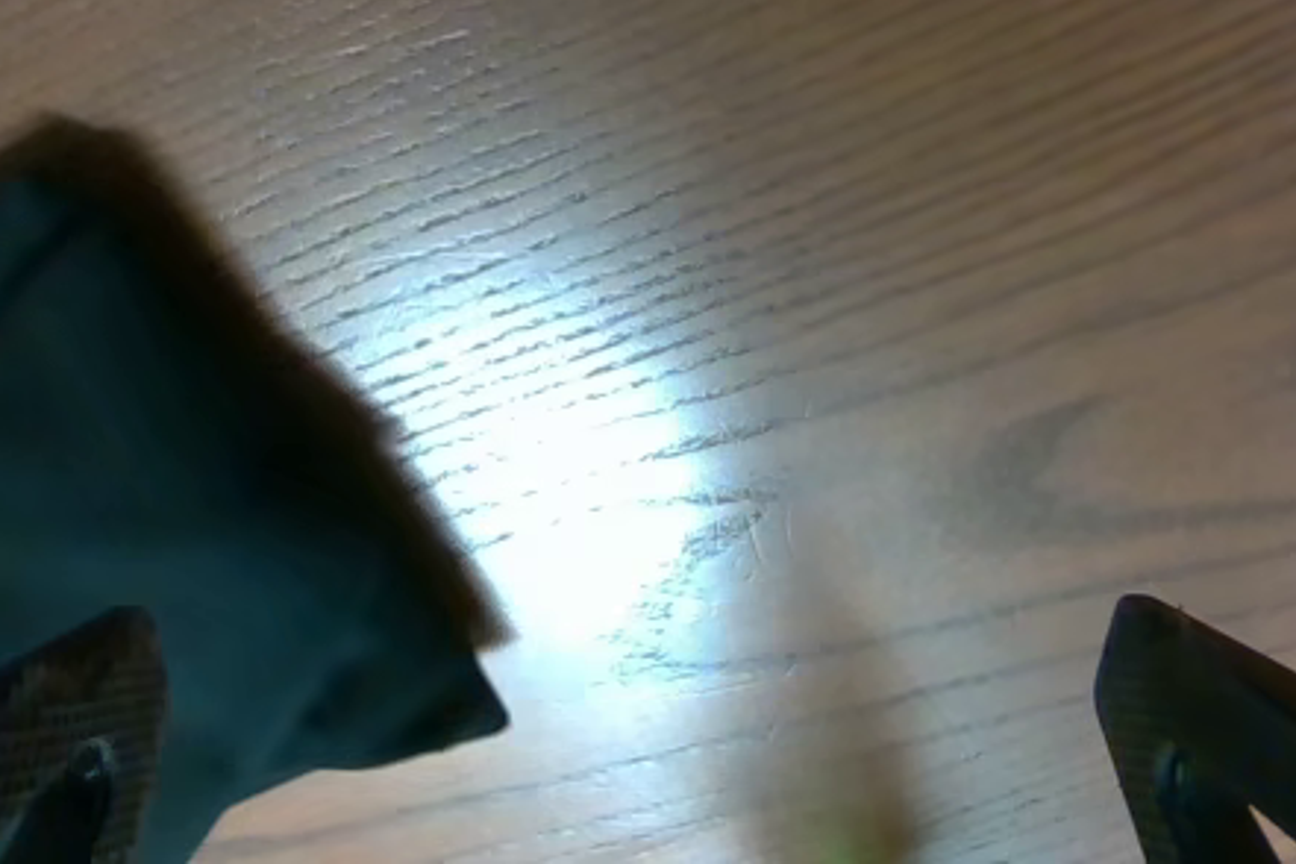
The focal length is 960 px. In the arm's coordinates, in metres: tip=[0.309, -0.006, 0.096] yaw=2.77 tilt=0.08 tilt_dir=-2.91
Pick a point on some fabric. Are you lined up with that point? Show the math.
Fabric: pixel (1, 451)
Going straight down, the gripper lands at: (589, 305)
Error right in the image ≈ -0.122 m
Error up in the image ≈ -0.029 m
Image right, in the arm's axes = (cos(yaw), sin(yaw)) = (cos(2.77), sin(2.77)) = (-0.932, 0.363)
Image up, in the arm's axes = (-sin(yaw), cos(yaw)) = (-0.363, -0.932)
Move = error right × image right + error up × image up = -0.122 × (-0.932, 0.363) + (-0.029) × (-0.363, -0.932) = (0.124, -0.017) m
New position = tip + move = (0.309, -0.006) + (0.124, -0.017) = (0.433, -0.023) m
Distance to move = √(0.124² + (-0.017)²) = 0.125 m
Lined up (within 0.02 m)? 0.125 ≥ 0.02, so no
